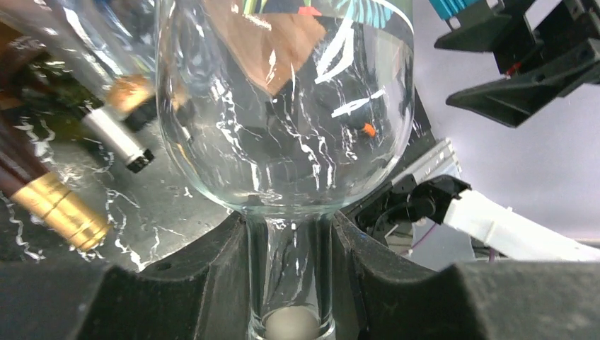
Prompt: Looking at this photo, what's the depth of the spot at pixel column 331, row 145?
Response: about 90 mm

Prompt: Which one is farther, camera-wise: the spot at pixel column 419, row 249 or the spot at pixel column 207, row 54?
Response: the spot at pixel column 419, row 249

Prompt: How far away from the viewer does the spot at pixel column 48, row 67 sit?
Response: about 263 mm

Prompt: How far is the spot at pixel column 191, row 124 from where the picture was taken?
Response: about 89 mm

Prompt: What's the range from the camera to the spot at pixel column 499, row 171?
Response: about 728 mm

